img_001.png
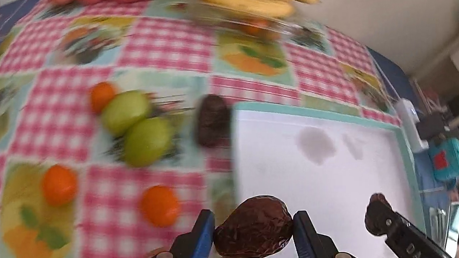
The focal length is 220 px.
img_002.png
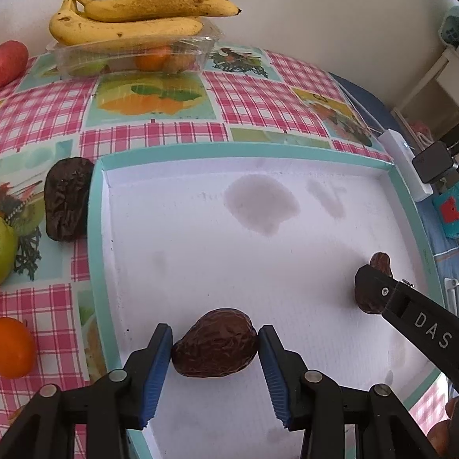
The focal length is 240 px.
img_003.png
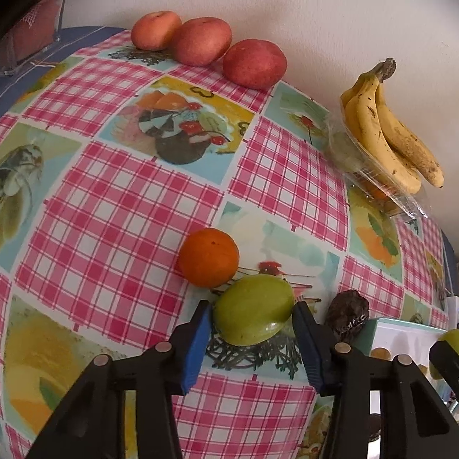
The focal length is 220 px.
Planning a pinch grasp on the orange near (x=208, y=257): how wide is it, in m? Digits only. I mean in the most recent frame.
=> 0.034
